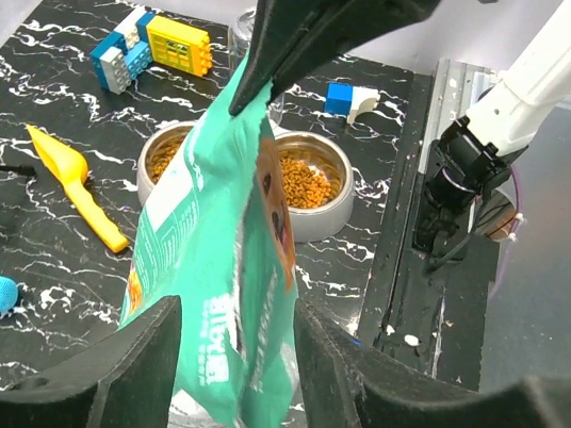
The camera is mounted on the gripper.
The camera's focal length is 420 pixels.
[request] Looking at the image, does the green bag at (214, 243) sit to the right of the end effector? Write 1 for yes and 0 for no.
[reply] 0
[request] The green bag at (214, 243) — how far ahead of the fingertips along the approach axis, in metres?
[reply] Roughly 0.06 m.
